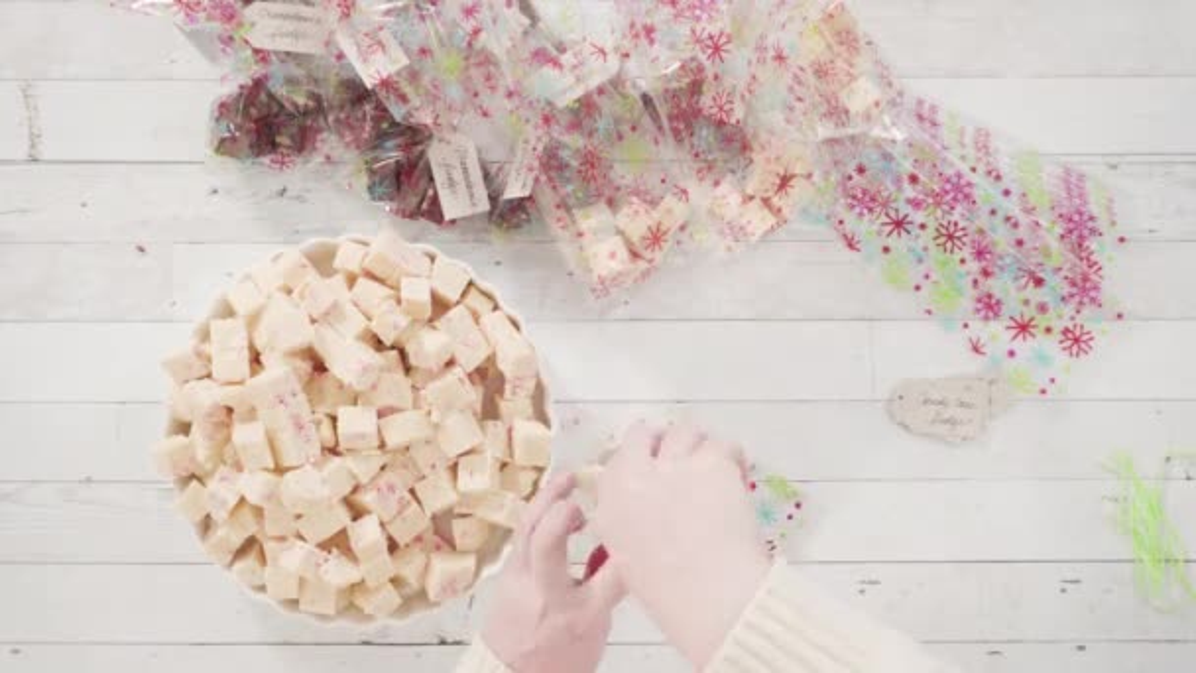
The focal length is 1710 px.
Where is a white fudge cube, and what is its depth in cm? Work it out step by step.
Location: (286, 418)
Endpoints: (266, 372), (303, 463)
Size in the image = sqrt((303 - 266)**2 + (463 - 372)**2) = 98 px
True size ~ 6.0 cm
Depth = focal length * true size / size in the image = 1710 * 6.0 / 98 = 104.7 cm
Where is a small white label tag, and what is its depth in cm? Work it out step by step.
Location: (457, 176)
Endpoints: (447, 136), (469, 213)
Size in the image = sqrt((469 - 447)**2 + (213 - 136)**2) = 80 px
True size ~ 5.2 cm
Depth = focal length * true size / size in the image = 1710 * 5.2 / 80 = 111.2 cm
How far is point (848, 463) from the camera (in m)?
1.166
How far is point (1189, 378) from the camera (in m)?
1.173
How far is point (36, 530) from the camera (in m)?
1.159
